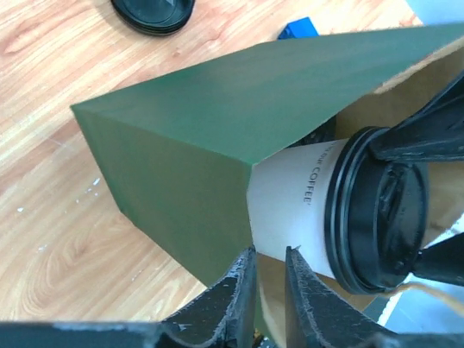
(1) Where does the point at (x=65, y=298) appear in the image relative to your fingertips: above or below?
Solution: below
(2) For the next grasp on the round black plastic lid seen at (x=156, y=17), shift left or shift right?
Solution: left
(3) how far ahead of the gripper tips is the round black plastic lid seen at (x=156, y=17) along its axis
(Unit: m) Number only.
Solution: 0.341
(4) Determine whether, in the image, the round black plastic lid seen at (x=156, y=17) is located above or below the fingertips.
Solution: above
